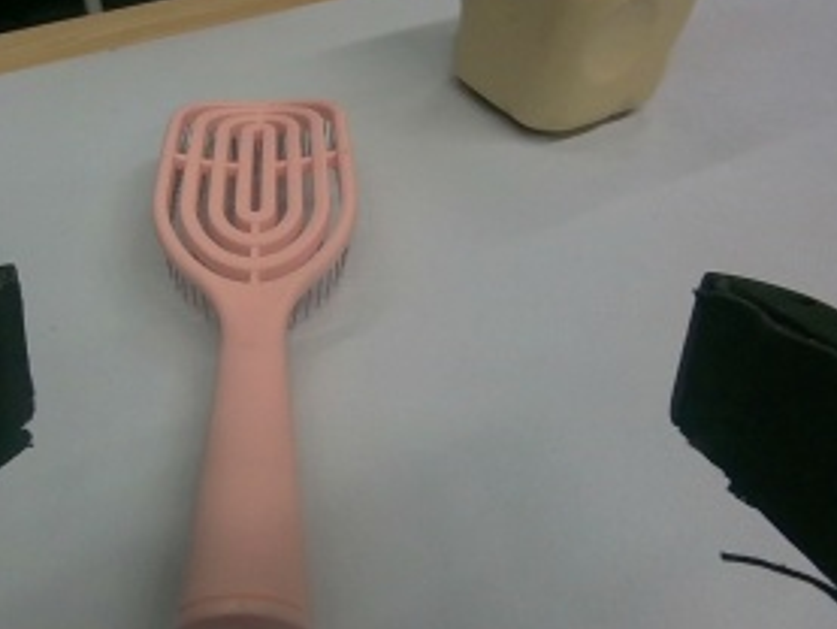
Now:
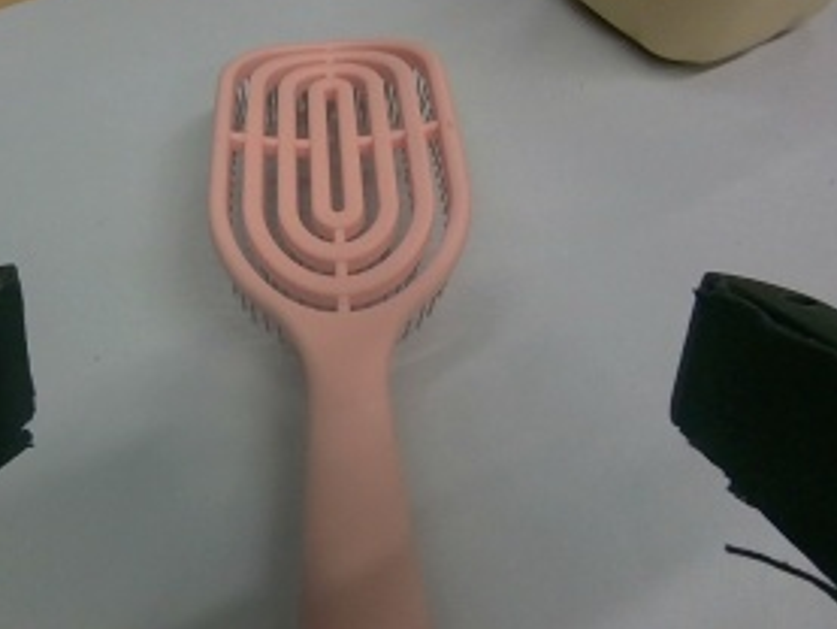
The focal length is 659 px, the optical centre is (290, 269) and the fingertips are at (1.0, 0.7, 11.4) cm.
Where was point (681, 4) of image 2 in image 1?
[536, 83]
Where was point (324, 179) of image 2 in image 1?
[247, 190]
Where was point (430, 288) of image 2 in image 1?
[324, 265]
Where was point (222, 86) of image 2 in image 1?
[171, 126]
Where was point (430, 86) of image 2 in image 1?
[334, 128]
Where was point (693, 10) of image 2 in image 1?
[545, 88]
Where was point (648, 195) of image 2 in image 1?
[513, 223]
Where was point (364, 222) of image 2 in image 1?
[275, 219]
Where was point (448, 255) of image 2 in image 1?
[339, 238]
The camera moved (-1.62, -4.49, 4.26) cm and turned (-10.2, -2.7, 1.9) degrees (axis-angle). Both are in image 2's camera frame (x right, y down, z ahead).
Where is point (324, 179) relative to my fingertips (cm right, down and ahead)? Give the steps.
In image 1: (247, 190)
Lens distortion: small
Corrected for the turn = (247, 190) rotated by (10.2, 2.7, -1.9) degrees = (272, 68)
Disparity in y = 68 - 179 = -111 px
Pixels from centre = 68 - 269 = -201 px
Depth = (focal length · move down - pixels from centre · move ahead) / disparity = (659 · (-4.49) - (-201) · 4.26) / (-111) = (-2958.91 - (-856.26)) / (-111) = -2102.65 / (-111) = 18.9 cm
Right of the camera = (x - centre x) · depth / focal length = (324 - 290) · 18.9 / 659 = 1.0 cm
Down from the camera = (y - centre y) · depth / focal length = (179 - 269) · 18.9 / 659 = -2.6 cm
From the fingertips = (right, down, depth) - fingertips = (1.0, -2.6, 18.9) - (1.0, 0.7, 11.4) = (0.0, -3.3, 7.5) cm
If I closed now, would that point be between the fingertips? no
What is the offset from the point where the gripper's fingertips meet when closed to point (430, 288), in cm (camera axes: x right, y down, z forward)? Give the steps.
In image 1: (324, 265)
Lens distortion: small
Corrected for the turn = (324, 265) rotated by (10.2, 2.7, -1.9) degrees = (354, 144)
Disparity in y = 144 - 288 = -144 px
Pixels from centre = 144 - 269 = -125 px
Depth = (focal length · move down - pixels from centre · move ahead) / disparity = (659 · (-4.49) - (-125) · 4.26) / (-144) = (-2958.91 - (-532.5)) / (-144) = -2426.41 / (-144) = 16.9 cm
Right of the camera = (x - centre x) · depth / focal length = (430 - 290) · 16.9 / 659 = 3.6 cm
Down from the camera = (y - centre y) · depth / focal length = (288 - 269) · 16.9 / 659 = 0.5 cm
From the fingertips = (right, down, depth) - fingertips = (3.6, 0.5, 16.9) - (1.0, 0.7, 11.4) = (2.6, -0.2, 5.5) cm
If I closed now, would that point be between the fingertips? no
